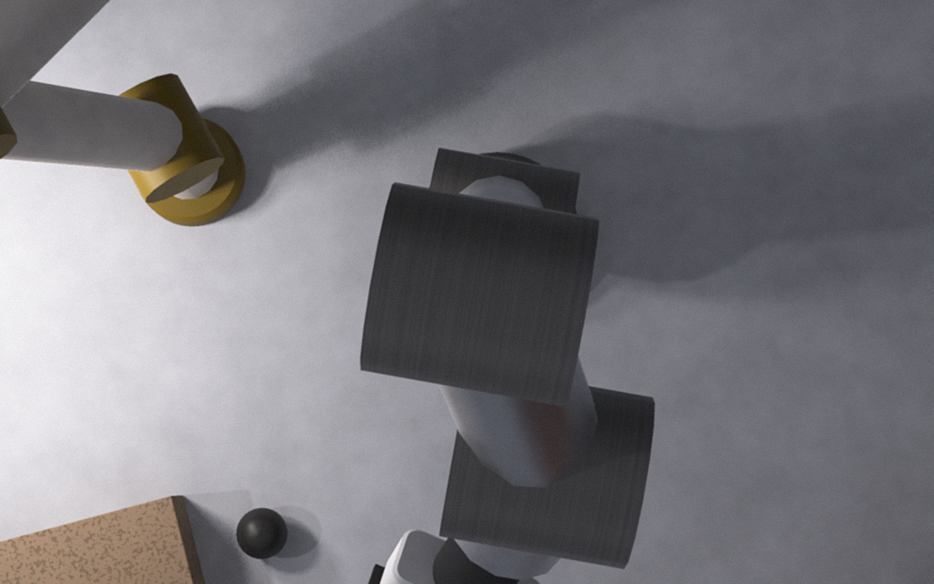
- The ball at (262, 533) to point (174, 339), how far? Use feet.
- 0.6 ft
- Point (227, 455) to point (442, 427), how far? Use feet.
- 0.6 ft
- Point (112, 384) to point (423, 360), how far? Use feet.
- 2.2 ft
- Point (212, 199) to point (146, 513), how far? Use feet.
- 0.9 ft
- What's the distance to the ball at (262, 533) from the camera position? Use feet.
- Roughly 5.4 ft from the viewpoint.
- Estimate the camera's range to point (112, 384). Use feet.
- It's roughly 5.5 ft from the lens.
